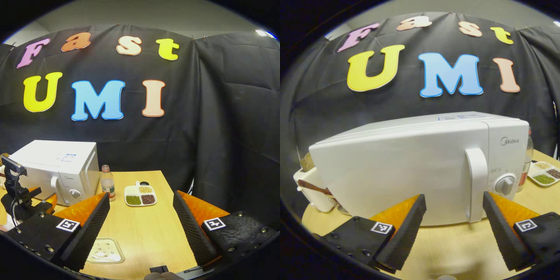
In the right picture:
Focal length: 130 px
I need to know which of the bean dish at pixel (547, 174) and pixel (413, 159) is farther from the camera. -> The bean dish at pixel (547, 174)
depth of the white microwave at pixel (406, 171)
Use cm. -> ~17.4 cm
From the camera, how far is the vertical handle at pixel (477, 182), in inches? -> ~5.5 in
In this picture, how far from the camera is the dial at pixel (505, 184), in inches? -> ~6.2 in
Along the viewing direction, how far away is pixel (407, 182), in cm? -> ~17.9 cm
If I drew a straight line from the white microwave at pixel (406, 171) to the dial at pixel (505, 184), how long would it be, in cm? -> ~16.3 cm
